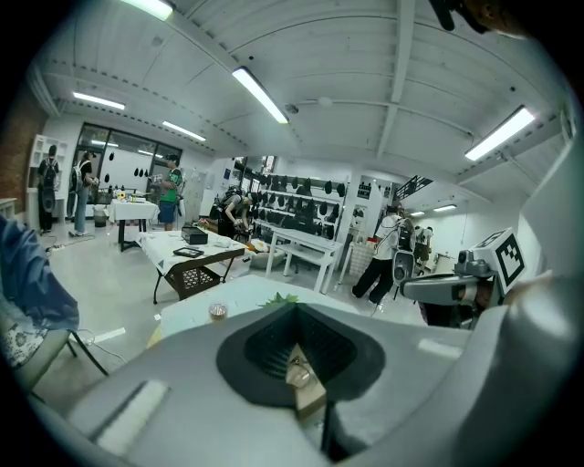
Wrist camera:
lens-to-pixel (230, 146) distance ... 3.59 meters.
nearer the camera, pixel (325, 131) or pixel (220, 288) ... Pixel (220, 288).
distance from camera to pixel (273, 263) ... 2.17 meters.
